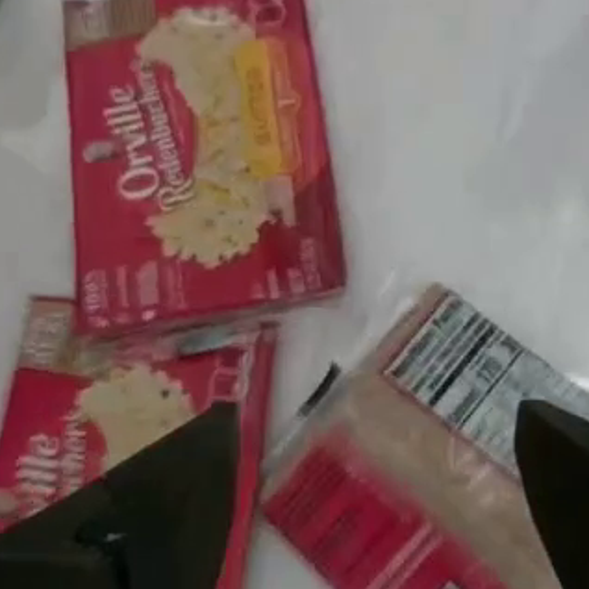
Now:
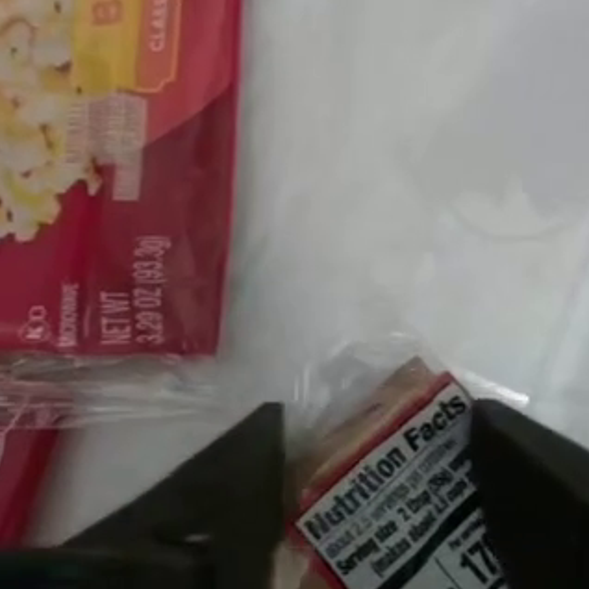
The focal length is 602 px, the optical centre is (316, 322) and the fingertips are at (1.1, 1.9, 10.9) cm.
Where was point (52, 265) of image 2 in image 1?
[261, 262]
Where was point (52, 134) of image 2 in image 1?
[248, 201]
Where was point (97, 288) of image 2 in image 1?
[284, 267]
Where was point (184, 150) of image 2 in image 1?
[312, 197]
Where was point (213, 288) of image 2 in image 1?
[339, 258]
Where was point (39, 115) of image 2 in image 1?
[240, 193]
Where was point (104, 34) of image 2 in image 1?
[263, 149]
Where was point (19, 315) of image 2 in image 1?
[249, 288]
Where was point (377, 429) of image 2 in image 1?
[420, 323]
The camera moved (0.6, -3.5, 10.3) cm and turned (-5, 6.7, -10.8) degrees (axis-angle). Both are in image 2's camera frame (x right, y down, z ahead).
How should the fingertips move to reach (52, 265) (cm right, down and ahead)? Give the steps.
Same point in image 1: (261, 262)
Lens distortion: small
Corrected for the turn = (261, 262) rotated by (5, -6.7, 10.8) degrees = (206, 191)
Parallax in x = 206 - 52 = 154 px
Pixels from centre = 206 - 316 = -110 px
Depth = (focal length * move right - pixels from centre * move ahead) / parallax = (602 * 0.6 - (-110) * 10.3) / 154 = (361.2 - (-1133)) / 154 = 1494.2 / 154 = 9.7 cm
Right of the camera = (x - centre x) * depth / focal length = (52 - 316) * 9.7 / 602 = -4.3 cm
Down from the camera = (y - centre y) * depth / focal length = (265 - 322) * 9.7 / 602 = -0.9 cm
From the fingertips = (right, down, depth) - fingertips = (-4.3, -0.9, 9.7) - (1.1, 1.9, 10.9) = (-5.4, -2.8, -1.2) cm
Between the fingers? no
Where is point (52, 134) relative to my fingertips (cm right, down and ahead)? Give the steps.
Same point in image 1: (248, 201)
Lens distortion: small
Corrected for the turn = (248, 201) rotated by (5, -6.7, 10.8) degrees = (204, 125)
Parallax in x = 204 - 52 = 152 px
Pixels from centre = 204 - 316 = -112 px
Depth = (focal length * move right - pixels from centre * move ahead) / parallax = (602 * 0.6 - (-112) * 10.3) / 152 = (361.2 - (-1153.6)) / 152 = 1514.8 / 152 = 10.0 cm
Right of the camera = (x - centre x) * depth / focal length = (52 - 316) * 10.0 / 602 = -4.4 cm
Down from the camera = (y - centre y) * depth / focal length = (134 - 322) * 10.0 / 602 = -3.1 cm
From the fingertips = (right, down, depth) - fingertips = (-4.4, -3.1, 10.0) - (1.1, 1.9, 10.9) = (-5.5, -5.0, -0.9) cm
Between the fingers? no
